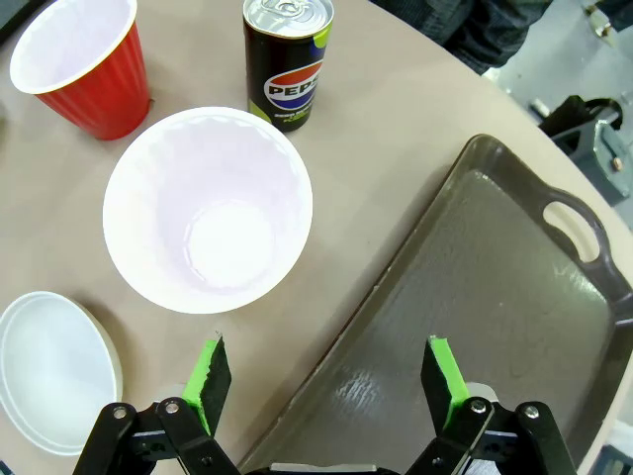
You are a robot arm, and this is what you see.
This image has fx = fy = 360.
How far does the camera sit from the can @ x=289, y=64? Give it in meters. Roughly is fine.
0.19 meters

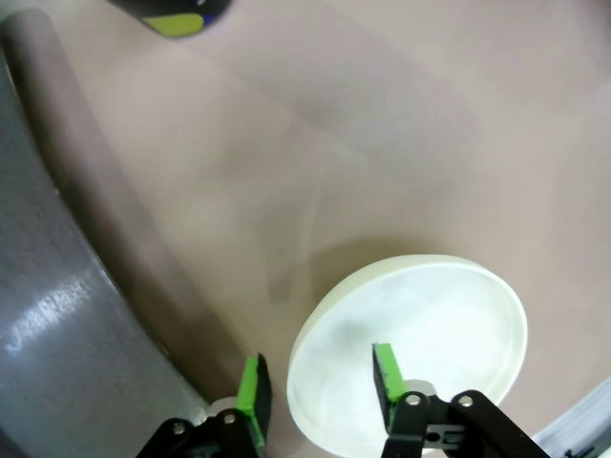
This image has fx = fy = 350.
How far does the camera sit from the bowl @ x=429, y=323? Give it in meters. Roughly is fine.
0.15 meters

